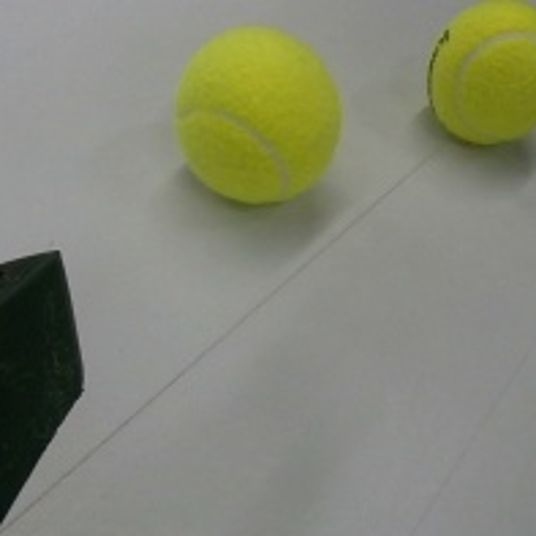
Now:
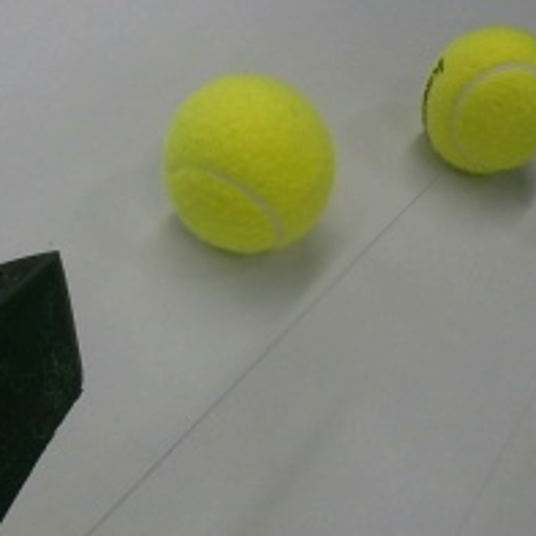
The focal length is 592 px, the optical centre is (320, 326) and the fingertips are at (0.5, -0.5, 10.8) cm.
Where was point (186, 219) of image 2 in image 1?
[195, 166]
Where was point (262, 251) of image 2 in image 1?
[268, 202]
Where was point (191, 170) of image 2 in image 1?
[202, 113]
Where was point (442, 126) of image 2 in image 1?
[446, 95]
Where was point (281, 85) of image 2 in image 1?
[293, 38]
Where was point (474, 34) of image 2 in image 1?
[481, 5]
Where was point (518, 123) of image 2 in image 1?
[520, 91]
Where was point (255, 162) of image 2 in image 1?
[264, 105]
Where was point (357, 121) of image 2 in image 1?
[365, 92]
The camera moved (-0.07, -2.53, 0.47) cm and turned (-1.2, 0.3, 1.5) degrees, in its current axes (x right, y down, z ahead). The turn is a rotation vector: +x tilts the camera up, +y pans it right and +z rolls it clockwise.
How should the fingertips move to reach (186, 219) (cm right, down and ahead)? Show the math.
Match in image 1: (195, 166)
Lens distortion: small
Corrected for the turn = (195, 166) rotated by (1.2, -0.3, -1.5) degrees = (187, 156)
Parallax in y = 156 − 219 = -63 px
Pixels from centre = 156 − 326 = -170 px
Depth = (focal length × move down − pixels from centre × move ahead) / parallax = (592 × (-2.53) − (-170) × 0.47) / (-63) = (-1497.76 − (-79.9)) / (-63) = -1417.86 / (-63) = 22.5 cm
Right of the camera = (x − centre x) × depth / focal length = (186 − 320) × 22.5 / 592 = -5.1 cm
Down from the camera = (y − centre y) × depth / focal length = (219 − 326) × 22.5 / 592 = -4.1 cm
From the fingertips = (right, down, depth) − fingertips = (-5.1, -4.1, 22.5) − (0.5, -0.5, 10.8) = (-5.6, -3.6, 11.7) cm
Between the fingers? no
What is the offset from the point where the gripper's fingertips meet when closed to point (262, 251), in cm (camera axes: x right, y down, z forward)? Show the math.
Match in image 1: (268, 202)
Lens distortion: small
Corrected for the turn = (268, 202) rotated by (1.2, -0.3, -1.5) degrees = (261, 190)
Parallax in y = 190 − 251 = -61 px
Pixels from centre = 190 − 326 = -136 px
Depth = (focal length × move down − pixels from centre × move ahead) / parallax = (592 × (-2.53) − (-136) × 0.47) / (-61) = (-1497.76 − (-63.92)) / (-61) = -1433.84 / (-61) = 23.5 cm
Right of the camera = (x − centre x) × depth / focal length = (262 − 320) × 23.5 / 592 = -2.3 cm
Down from the camera = (y − centre y) × depth / focal length = (251 − 326) × 23.5 / 592 = -3.0 cm
From the fingertips = (right, down, depth) − fingertips = (-2.3, -3.0, 23.5) − (0.5, -0.5, 10.8) = (-2.8, -2.5, 12.7) cm
Between the fingers? no
